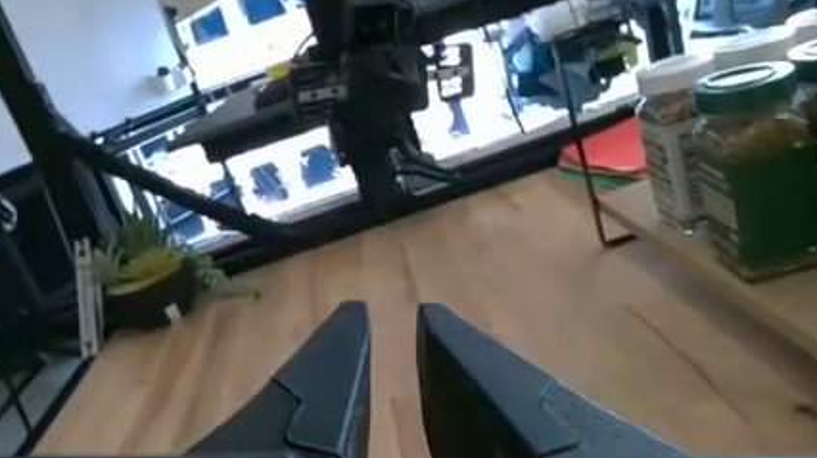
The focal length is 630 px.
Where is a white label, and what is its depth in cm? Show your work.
Pixel: (672, 160)
Endpoints: (669, 125), (675, 221)
Apparent size = √((675 - 669)² + (221 - 125)²) = 96 px
Real size ≈ 6.6 cm
Depth = focal length · real size / apparent size = 630 · 6.6 / 96 = 43.3 cm
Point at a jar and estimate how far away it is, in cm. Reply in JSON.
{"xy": [752, 135], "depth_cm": 32.9}
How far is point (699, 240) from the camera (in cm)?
40.7
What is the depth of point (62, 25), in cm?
253.8
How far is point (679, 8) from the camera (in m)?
2.562
